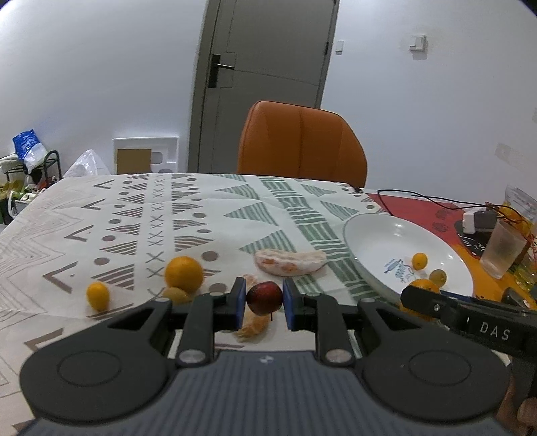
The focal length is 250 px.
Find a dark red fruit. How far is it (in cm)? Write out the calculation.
Pixel: (264, 298)
Endpoints: (261, 282), (268, 314)
Size in the image = sqrt((268 - 261)^2 + (314 - 282)^2) = 33 px
Real size: about 1.8 cm
Depth = focal length * real size / size in the image = 250 * 1.8 / 33 = 13.6 cm
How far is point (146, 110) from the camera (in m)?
1.374
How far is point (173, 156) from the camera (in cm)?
157.2
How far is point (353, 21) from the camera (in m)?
1.149
